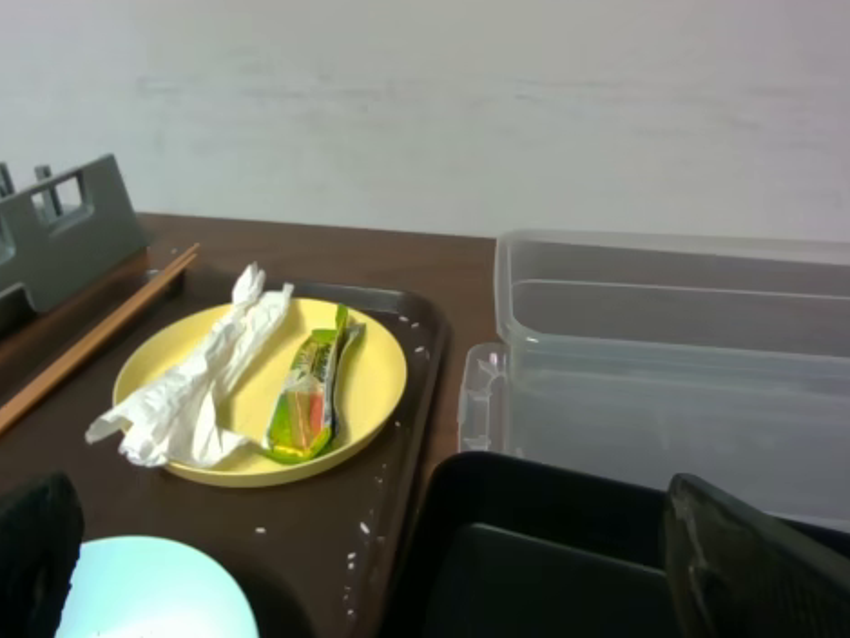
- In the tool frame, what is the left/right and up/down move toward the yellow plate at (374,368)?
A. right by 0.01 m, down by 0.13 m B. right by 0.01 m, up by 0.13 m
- A
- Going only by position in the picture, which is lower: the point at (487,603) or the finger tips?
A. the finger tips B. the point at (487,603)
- B
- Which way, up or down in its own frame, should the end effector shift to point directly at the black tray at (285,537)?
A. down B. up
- A
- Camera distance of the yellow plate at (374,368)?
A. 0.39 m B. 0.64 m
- A
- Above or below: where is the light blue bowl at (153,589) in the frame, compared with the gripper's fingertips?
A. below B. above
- A
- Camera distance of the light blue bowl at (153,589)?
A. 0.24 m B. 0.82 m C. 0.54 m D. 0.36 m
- A
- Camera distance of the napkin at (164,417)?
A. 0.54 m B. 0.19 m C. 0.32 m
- C
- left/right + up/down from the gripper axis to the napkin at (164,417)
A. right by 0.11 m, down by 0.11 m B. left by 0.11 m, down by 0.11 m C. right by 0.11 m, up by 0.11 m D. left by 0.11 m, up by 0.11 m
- B
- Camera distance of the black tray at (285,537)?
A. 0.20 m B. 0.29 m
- B
